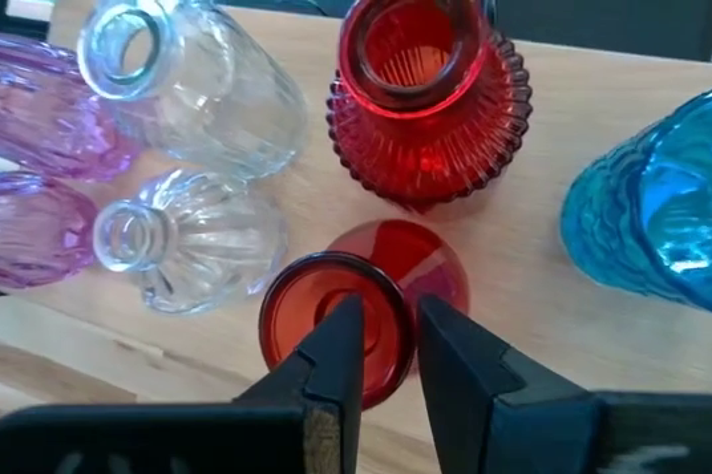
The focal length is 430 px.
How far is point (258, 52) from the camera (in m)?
0.181
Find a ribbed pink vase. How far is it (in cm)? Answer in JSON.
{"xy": [4, 93], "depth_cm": 18.8}
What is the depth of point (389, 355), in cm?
10.2
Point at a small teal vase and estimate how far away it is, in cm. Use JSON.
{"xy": [663, 213], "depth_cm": 11.5}
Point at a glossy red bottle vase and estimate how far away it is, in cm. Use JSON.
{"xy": [429, 108], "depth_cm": 8.8}
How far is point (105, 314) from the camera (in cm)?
25.2
